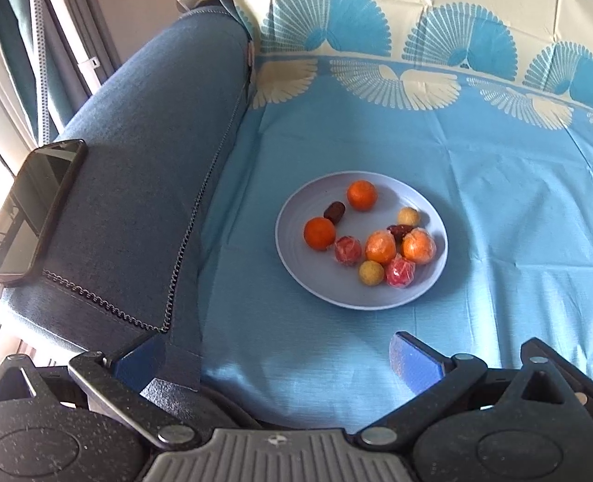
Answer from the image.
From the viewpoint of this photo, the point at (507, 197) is 428 millimeters away.
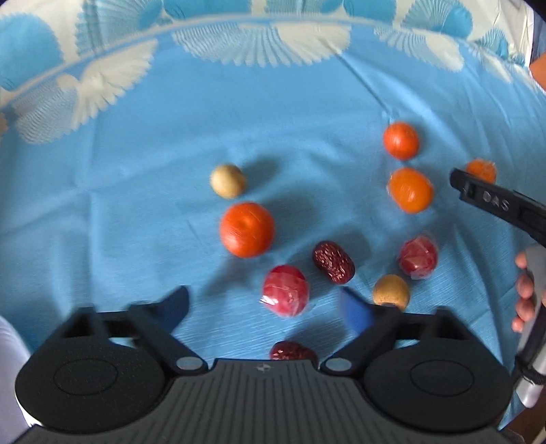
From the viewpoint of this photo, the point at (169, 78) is 244 millimeters away.
